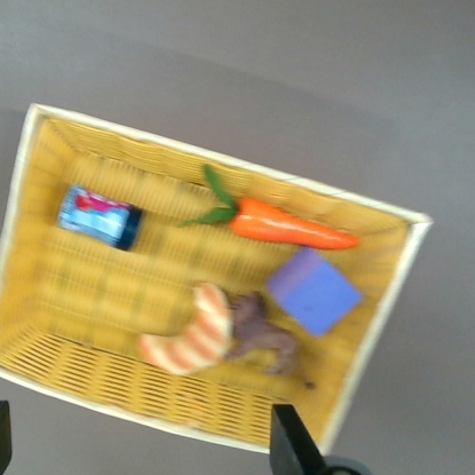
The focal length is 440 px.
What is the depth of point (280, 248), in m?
0.490
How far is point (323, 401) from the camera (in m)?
0.485
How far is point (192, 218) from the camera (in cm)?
48.0
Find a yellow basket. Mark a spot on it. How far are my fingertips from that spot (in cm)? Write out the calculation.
Where the fingertips would meet: at (145, 413), depth ≈ 16.4 cm
Yellow basket: at (71, 302), depth ≈ 50.8 cm
Forward = object depth − fingertip depth = 50.8 − 16.4 = 34.4 cm
Right of the fingertips ≈ -10.7 cm
Down from the fingertips ≈ -0.2 cm
Total distance = √(forward² + right² + down²) = √(34.4² + (-10.7)² + (-0.2)²) = 36.0 cm
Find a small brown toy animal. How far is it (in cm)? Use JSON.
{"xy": [254, 331], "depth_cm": 48.3}
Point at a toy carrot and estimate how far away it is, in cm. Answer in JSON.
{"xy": [254, 219], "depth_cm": 44.8}
